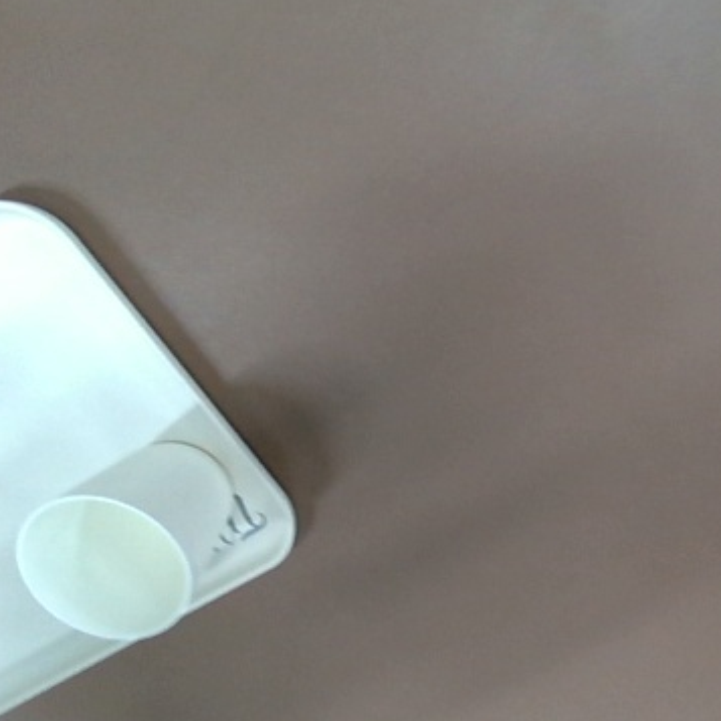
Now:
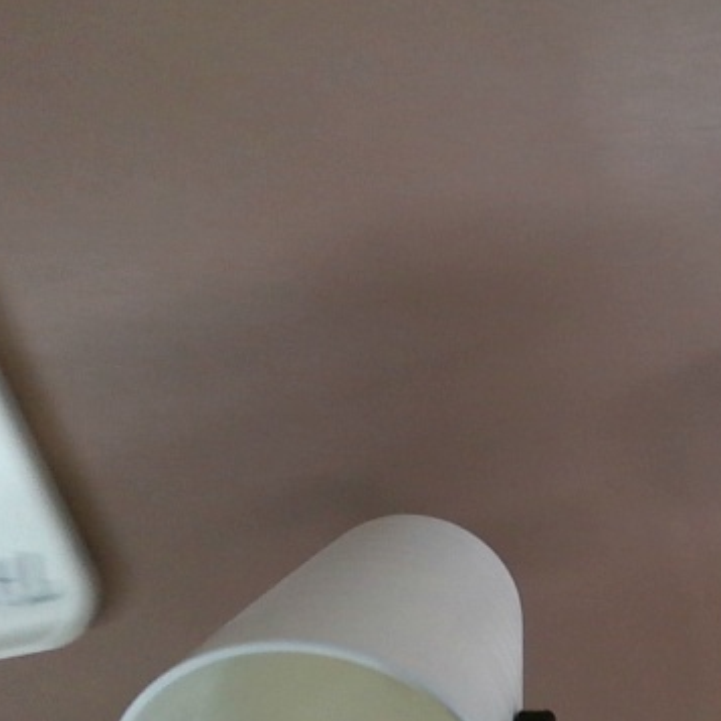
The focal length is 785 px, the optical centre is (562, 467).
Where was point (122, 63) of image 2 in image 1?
[209, 61]
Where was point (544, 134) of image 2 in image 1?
[559, 7]
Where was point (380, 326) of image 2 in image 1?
[469, 215]
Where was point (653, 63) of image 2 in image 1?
out of view
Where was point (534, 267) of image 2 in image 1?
[580, 125]
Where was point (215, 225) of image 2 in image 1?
[316, 172]
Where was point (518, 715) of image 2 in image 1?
on the gripper
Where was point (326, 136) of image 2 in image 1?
[384, 68]
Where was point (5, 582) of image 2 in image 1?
[235, 518]
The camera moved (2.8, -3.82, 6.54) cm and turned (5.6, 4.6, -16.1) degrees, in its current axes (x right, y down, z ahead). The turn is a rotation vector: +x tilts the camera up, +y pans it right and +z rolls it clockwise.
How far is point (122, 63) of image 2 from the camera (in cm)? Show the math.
Same point in image 1: (209, 61)
Lens distortion: small
Without the rotation = (209, 61) rotated by (-5.6, -4.6, 16.1) degrees = (267, 54)
Shift in x = 267 - 122 = 145 px
Pixels from centre = 267 - 562 = -295 px
Depth = (focal length * move right - pixels from centre * move ahead) / shift = (785 * 2.8 - (-295) * 6.54) / 145 = (2198 - (-1929.3)) / 145 = 4127.3 / 145 = 28.5 cm
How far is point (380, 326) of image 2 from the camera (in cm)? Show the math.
Same point in image 1: (469, 215)
Lens distortion: small
Without the rotation = (469, 215) rotated by (-5.6, -4.6, 16.1) degrees = (471, 270)
Shift in x = 471 - 380 = 91 px
Pixels from centre = 471 - 562 = -91 px
Depth = (focal length * move right - pixels from centre * move ahead) / shift = (785 * 2.8 - (-91) * 6.54) / 91 = (2198 - (-595.14)) / 91 = 2793.14 / 91 = 30.7 cm
